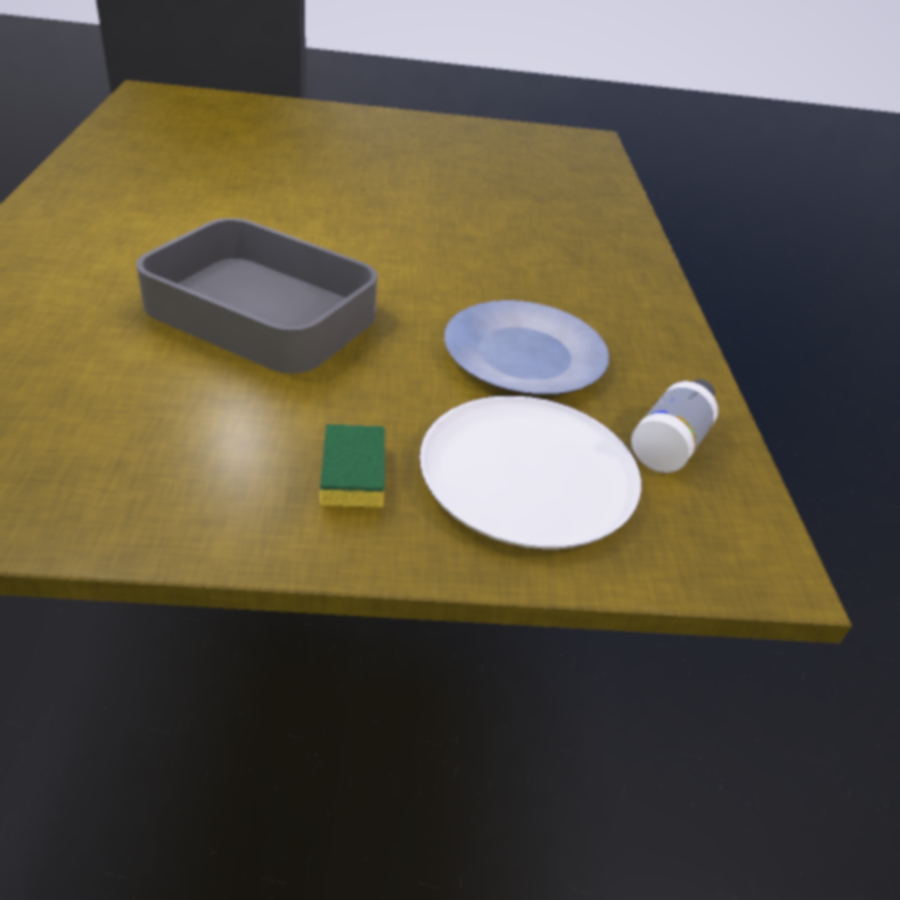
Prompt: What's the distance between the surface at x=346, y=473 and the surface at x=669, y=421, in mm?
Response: 331 millimetres

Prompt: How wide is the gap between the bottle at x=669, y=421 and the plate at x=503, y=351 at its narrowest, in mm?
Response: 80 millimetres

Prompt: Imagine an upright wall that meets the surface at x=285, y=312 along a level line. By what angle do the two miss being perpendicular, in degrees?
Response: 0°

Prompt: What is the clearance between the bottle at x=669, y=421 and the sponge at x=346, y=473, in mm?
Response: 261 millimetres

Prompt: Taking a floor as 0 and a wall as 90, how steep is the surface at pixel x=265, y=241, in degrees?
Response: 90°

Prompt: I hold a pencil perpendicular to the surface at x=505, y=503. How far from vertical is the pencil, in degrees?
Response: 0°

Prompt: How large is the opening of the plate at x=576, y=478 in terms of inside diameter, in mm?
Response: 220 millimetres

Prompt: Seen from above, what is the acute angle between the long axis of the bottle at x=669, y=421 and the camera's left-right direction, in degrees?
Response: 56°

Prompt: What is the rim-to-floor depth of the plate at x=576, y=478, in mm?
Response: 13 millimetres

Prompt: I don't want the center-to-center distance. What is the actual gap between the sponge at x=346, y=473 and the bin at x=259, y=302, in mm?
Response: 129 millimetres

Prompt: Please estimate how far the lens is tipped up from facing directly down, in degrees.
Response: 50°

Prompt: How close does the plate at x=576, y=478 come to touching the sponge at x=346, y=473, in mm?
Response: 36 millimetres

